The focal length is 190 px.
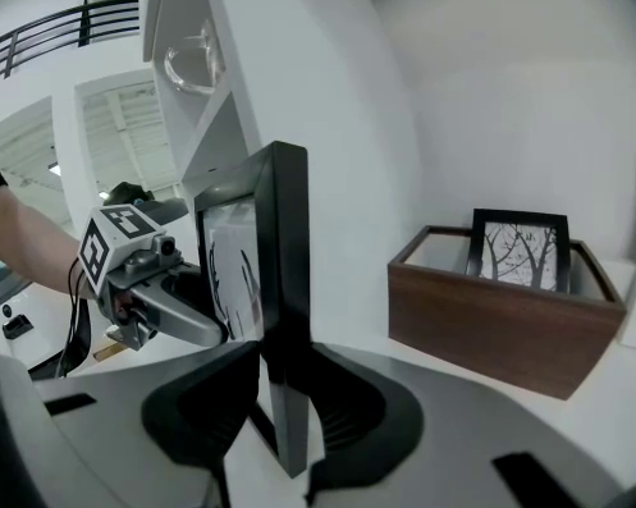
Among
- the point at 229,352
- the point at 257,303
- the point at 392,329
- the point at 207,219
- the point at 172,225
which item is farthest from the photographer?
the point at 172,225

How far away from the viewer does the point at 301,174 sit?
3.04 inches

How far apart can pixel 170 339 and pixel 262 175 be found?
0.343m

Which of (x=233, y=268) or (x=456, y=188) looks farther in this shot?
(x=456, y=188)

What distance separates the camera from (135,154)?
2.211m

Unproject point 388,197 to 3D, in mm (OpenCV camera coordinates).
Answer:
(64, -50, 169)

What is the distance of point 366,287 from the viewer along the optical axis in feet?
0.531

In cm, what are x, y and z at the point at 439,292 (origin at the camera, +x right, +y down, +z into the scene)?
(10.2, 3.2, 15.1)

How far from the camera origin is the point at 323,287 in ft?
0.408

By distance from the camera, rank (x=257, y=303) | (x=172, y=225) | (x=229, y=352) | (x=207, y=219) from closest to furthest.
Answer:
(x=229, y=352)
(x=257, y=303)
(x=207, y=219)
(x=172, y=225)

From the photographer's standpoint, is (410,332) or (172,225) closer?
(410,332)

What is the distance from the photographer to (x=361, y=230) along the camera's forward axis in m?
0.145

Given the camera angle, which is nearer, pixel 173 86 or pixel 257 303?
pixel 257 303

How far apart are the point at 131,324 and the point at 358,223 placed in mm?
243

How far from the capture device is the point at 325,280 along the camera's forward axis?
125 mm

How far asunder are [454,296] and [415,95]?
0.803 feet

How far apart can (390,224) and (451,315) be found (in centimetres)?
9.6

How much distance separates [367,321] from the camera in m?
0.174

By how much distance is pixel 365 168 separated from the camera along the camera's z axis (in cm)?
13.9

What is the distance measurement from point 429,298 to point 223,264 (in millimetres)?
171

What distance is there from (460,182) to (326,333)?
9.56 inches

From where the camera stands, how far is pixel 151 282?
0.150 m

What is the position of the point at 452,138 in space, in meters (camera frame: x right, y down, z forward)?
(0.171, -0.140, 0.199)
